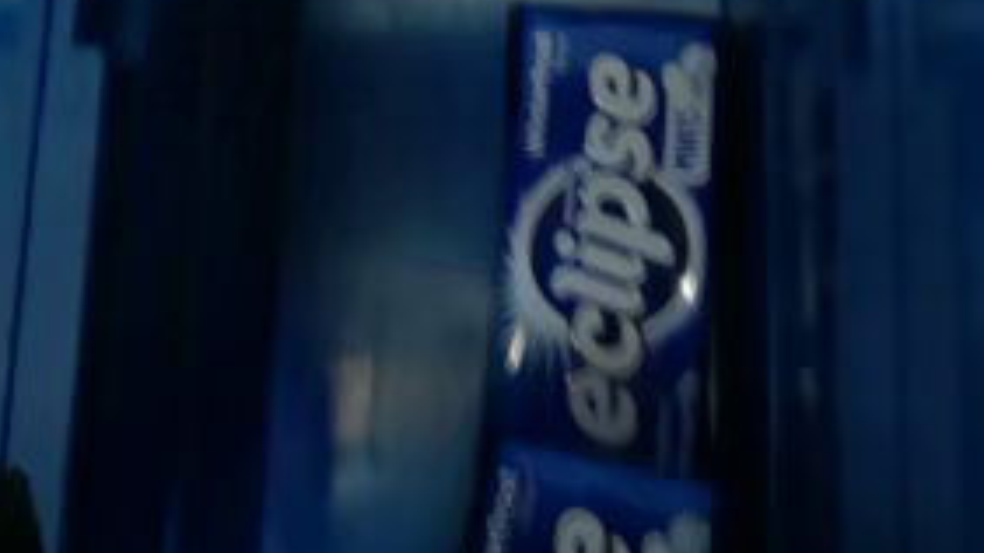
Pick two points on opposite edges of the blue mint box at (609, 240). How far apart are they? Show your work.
Physical span ≈ 3.3 cm
Edge pixels: (505, 234), (708, 247)
Apparent span = √((708 − 505)² + (247 − 234)²) = 203 px
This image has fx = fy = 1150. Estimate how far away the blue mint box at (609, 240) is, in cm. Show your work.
Depth = focal length × physical span / apparent span = 1150 × 3.3 / 203 = 18.7 cm
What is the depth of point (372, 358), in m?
0.205
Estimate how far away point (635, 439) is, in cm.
17.9
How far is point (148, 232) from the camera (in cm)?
14.7
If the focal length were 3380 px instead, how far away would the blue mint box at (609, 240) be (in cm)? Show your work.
Depth = focal length × physical span / apparent span = 3380 × 3.3 / 203 = 54.9 cm
